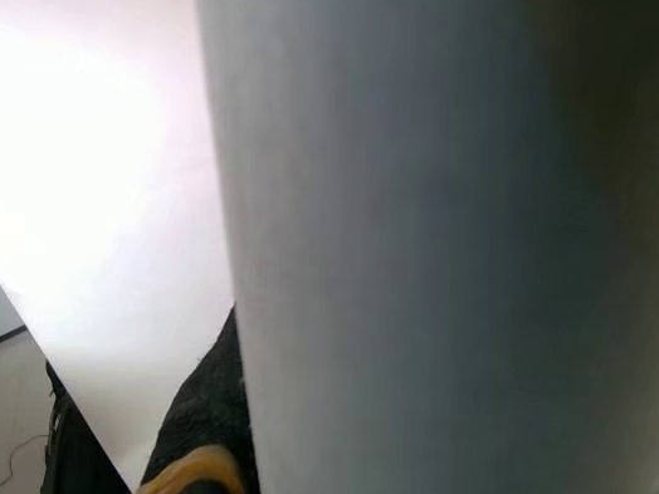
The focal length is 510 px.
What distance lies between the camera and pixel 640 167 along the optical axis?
41 mm

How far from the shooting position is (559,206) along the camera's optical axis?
41mm

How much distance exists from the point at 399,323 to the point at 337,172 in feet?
0.049

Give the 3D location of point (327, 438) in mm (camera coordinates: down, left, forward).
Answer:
(20, 0, 54)

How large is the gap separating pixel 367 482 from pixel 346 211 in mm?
30

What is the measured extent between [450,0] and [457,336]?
29 mm

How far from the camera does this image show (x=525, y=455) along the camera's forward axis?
0.050 metres

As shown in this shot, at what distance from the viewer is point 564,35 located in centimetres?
3.8

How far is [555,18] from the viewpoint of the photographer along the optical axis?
3.7 centimetres

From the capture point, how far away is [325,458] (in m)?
0.056

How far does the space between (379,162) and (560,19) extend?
0.71 inches

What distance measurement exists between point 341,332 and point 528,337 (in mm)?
17

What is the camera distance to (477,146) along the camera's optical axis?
0.041 meters

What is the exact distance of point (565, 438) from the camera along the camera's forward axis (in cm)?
4.9

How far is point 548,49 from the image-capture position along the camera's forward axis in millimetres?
38

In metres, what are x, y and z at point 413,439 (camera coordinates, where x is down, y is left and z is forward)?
(0.019, -0.008, 0.051)

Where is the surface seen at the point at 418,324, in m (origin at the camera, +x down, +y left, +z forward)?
(0.007, -0.008, 0.047)

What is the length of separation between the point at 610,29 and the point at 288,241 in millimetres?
33
